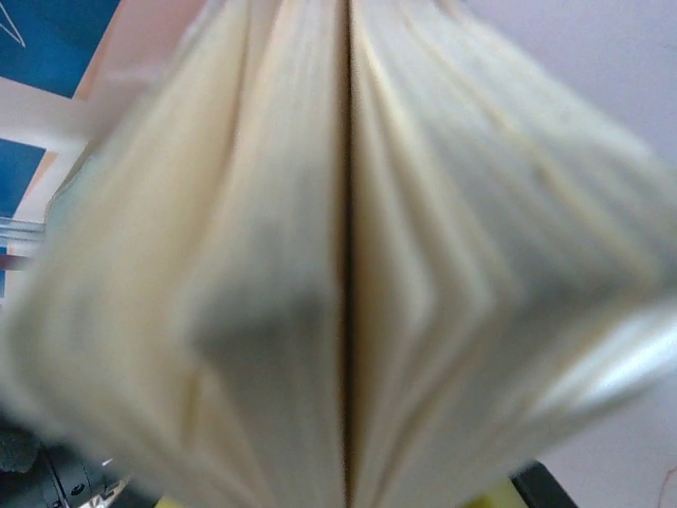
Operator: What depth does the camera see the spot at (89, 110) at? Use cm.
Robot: That's 54.7 cm.
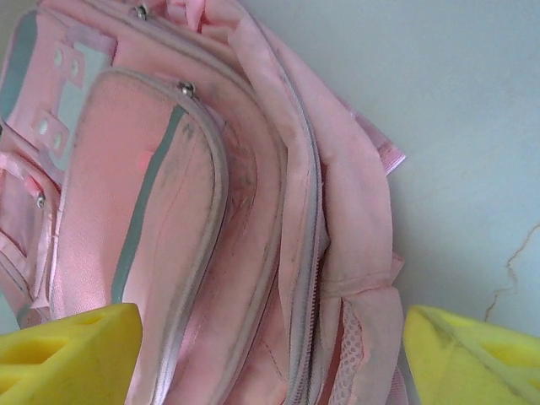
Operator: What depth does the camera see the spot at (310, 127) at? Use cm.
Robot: That's 15.4 cm.
